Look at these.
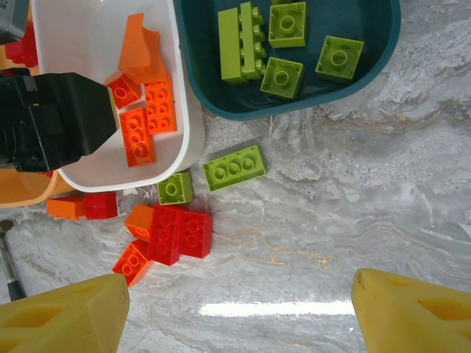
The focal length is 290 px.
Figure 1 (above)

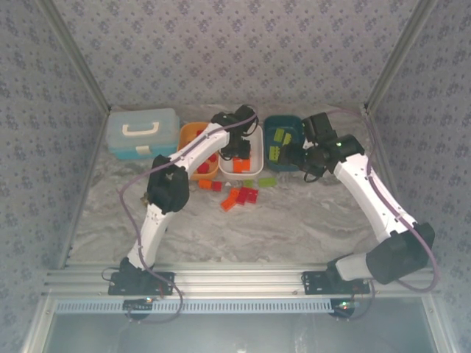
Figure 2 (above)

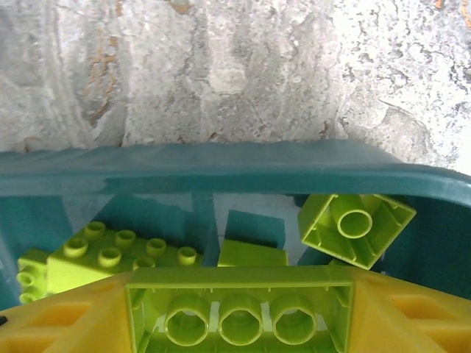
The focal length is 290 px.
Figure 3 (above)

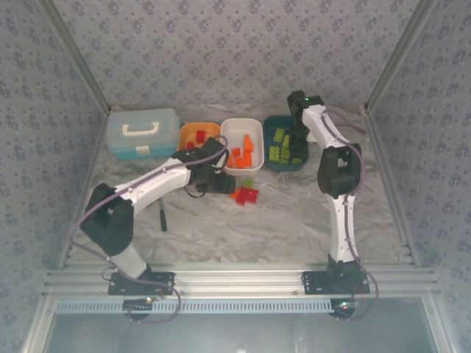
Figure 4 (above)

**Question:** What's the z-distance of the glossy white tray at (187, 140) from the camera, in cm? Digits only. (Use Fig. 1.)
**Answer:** 25.1

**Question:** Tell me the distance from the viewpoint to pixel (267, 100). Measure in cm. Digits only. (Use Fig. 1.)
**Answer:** 28.4

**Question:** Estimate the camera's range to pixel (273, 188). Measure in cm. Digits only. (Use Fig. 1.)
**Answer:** 29.4

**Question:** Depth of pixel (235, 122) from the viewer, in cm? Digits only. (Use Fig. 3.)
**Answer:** 12.5

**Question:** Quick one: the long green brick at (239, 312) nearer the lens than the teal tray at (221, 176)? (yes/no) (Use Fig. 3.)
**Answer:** No.

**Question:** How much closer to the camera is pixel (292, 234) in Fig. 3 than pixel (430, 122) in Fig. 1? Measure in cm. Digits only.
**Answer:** 10.4

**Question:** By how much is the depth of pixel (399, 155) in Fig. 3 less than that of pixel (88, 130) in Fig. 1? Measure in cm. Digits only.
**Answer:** 8.6

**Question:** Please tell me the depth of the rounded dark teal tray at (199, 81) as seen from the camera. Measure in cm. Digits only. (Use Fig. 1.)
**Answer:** 24.8

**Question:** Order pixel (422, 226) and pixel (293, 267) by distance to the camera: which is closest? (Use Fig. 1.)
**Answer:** pixel (422, 226)

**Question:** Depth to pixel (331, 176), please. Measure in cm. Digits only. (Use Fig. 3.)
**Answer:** 6.0

